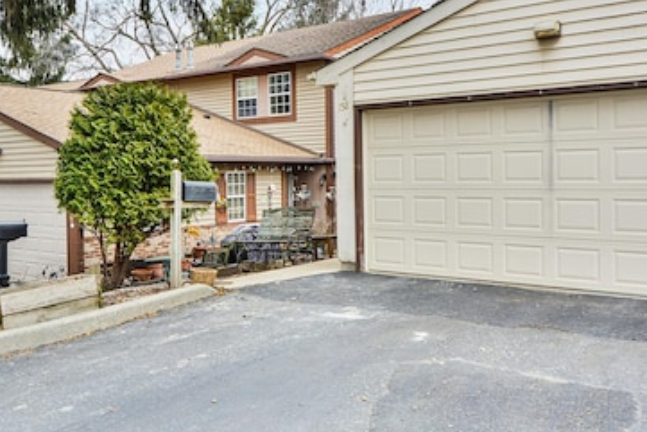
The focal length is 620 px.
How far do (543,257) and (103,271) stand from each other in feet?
21.5

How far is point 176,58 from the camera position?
19.8 metres

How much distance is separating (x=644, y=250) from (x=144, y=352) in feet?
16.7

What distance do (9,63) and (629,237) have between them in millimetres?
8861

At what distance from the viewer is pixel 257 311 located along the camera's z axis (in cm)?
661

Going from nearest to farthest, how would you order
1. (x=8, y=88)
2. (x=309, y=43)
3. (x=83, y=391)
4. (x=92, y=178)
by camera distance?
(x=83, y=391) → (x=92, y=178) → (x=8, y=88) → (x=309, y=43)

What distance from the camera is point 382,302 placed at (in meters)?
6.78

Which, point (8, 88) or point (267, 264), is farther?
point (8, 88)

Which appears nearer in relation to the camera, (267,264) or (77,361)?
(77,361)

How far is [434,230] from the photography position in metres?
7.90

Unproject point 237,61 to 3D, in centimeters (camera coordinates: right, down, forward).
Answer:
(-237, -429, 1687)

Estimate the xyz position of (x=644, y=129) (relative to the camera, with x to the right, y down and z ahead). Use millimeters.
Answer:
(3402, -915, 6398)

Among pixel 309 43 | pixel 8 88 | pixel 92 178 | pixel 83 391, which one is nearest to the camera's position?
pixel 83 391

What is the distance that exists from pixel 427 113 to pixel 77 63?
25.6 meters

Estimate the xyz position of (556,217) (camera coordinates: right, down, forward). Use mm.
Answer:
(2655, 13, 6973)

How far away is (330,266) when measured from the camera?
910 cm

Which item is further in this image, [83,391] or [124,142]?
[124,142]

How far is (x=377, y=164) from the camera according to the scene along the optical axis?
328 inches

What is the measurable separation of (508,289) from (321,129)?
9.45m

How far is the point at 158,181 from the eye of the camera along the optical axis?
8.12 m

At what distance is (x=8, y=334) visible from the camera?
560cm

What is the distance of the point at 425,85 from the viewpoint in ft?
25.4

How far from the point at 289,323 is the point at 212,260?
5566 mm
